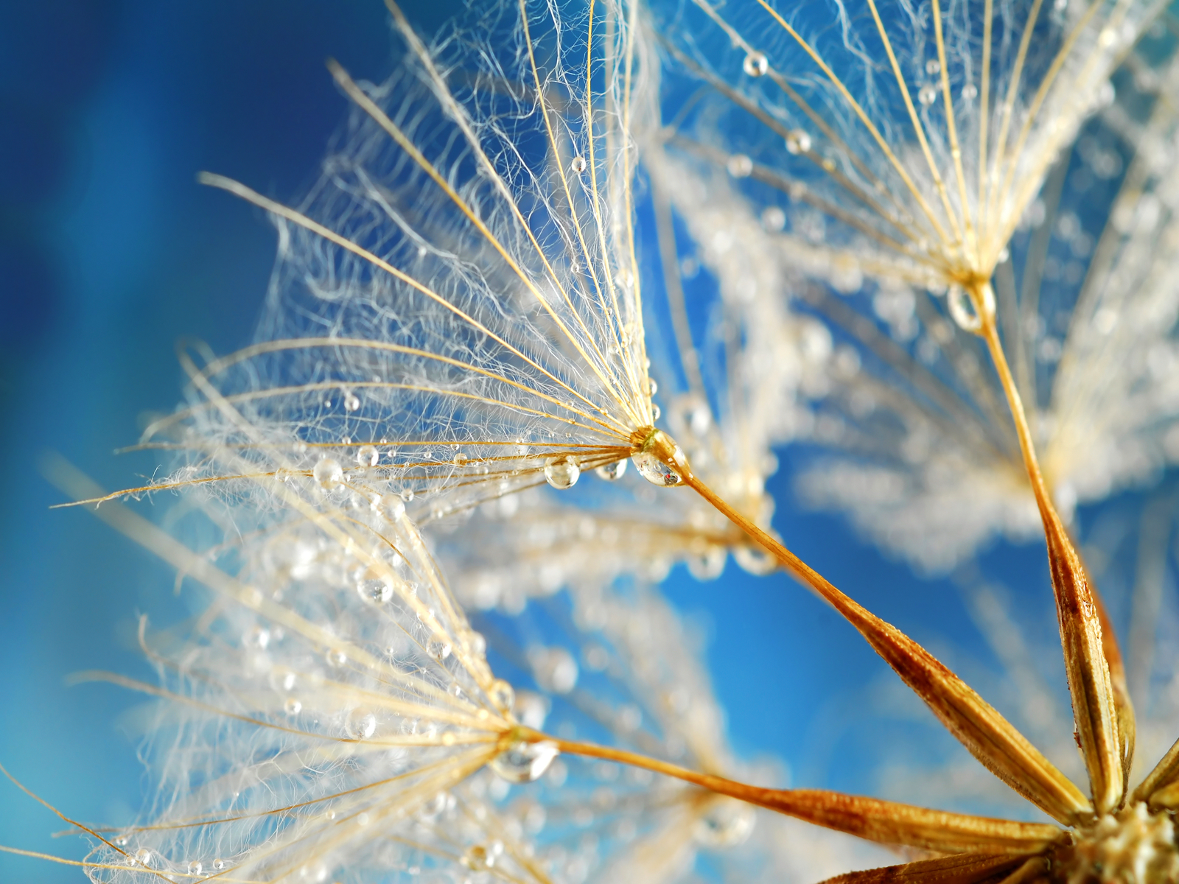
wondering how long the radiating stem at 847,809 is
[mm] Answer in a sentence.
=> I'd guess 16 mm.
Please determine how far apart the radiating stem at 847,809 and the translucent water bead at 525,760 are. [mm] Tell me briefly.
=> Estimated: 10 mm.
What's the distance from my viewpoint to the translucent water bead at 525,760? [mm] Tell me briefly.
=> Roughly 33 mm.
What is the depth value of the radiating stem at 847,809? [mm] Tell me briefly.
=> About 29 mm from the camera.
